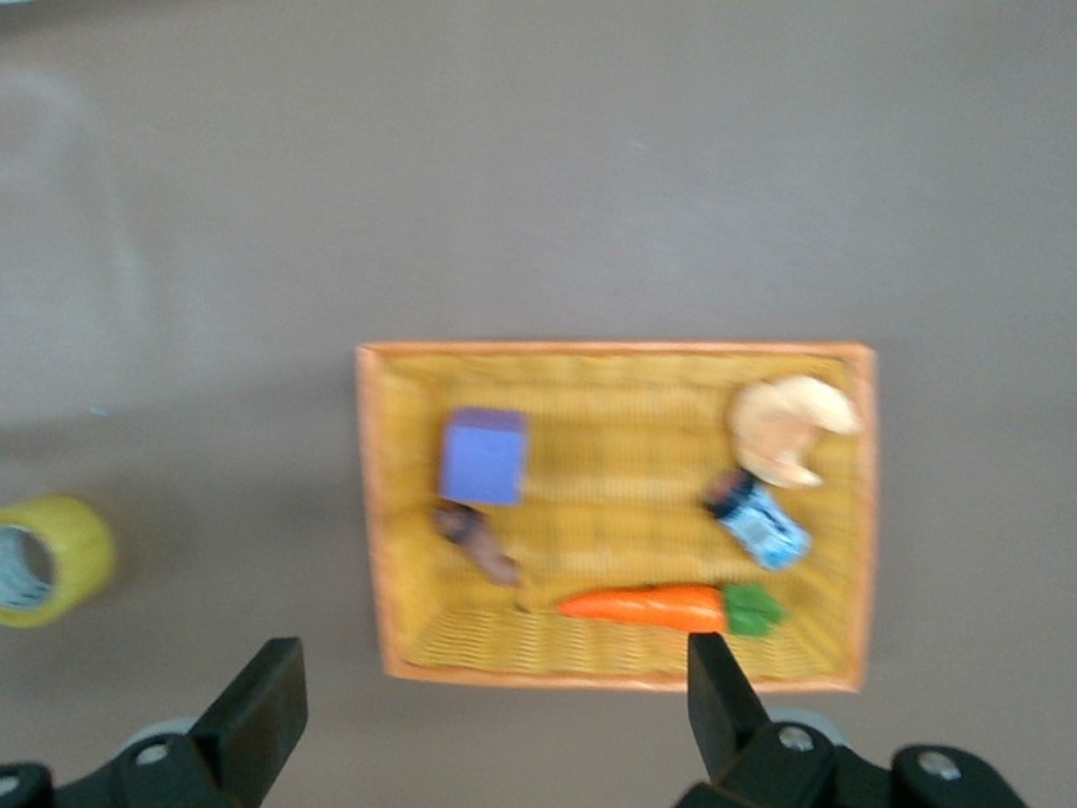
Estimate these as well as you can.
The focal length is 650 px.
Input: how wide would u say the yellow woven tray is
Output: 0.285 m
Input: What size is the yellow woven tray along its longest edge?
Output: 0.403 m
Input: What is the Euclidean distance between the tape at (58, 554) and the yellow woven tray at (626, 425)?
Output: 0.511 m
